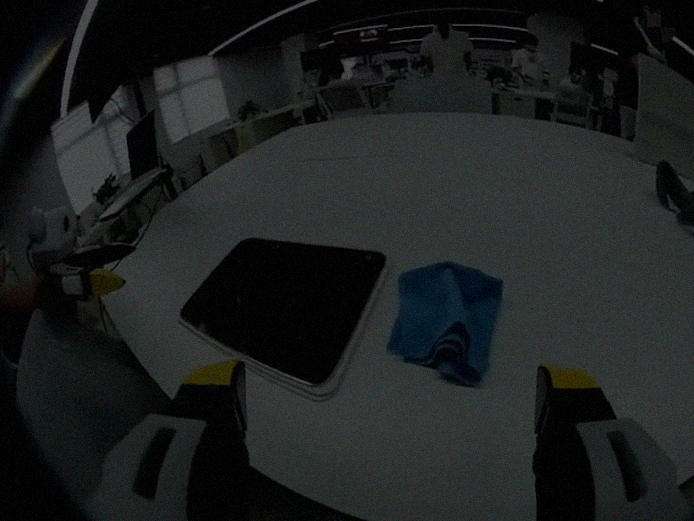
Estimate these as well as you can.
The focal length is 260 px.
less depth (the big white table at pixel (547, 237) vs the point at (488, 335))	the point at (488, 335)
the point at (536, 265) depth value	21.5 cm
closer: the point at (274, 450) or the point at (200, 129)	the point at (274, 450)
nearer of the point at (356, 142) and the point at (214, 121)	the point at (356, 142)
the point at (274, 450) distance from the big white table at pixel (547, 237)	35.3 cm
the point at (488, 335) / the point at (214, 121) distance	511.2 cm
